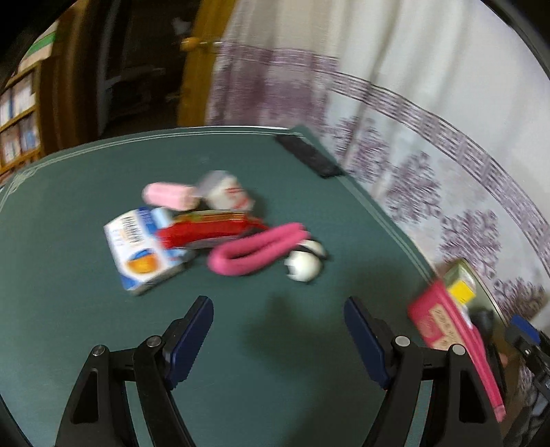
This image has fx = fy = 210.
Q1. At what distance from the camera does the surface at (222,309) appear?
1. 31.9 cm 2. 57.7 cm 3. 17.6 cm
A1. 3.

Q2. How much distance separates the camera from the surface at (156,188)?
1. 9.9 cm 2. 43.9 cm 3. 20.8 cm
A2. 3.

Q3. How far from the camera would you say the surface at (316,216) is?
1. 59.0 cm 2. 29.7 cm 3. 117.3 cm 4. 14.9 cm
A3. 2.

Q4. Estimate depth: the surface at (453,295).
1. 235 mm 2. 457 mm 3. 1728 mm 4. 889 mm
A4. 1.

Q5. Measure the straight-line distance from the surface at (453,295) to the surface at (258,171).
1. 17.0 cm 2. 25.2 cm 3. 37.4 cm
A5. 3.

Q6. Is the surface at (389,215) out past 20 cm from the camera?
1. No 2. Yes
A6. 2.

